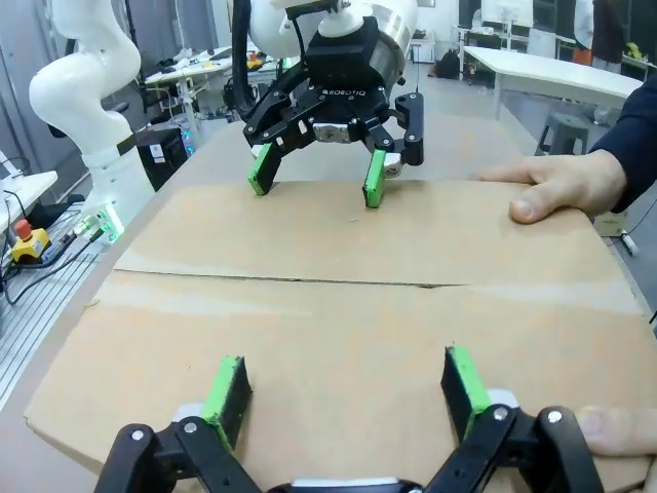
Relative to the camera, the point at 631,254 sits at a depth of 1545 millimetres.
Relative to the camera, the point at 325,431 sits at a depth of 138 millimetres.
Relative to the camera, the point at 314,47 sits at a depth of 276 millimetres.
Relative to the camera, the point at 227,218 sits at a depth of 266 millimetres.
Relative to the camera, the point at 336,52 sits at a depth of 261 millimetres.
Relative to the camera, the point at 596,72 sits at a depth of 1301 millimetres.
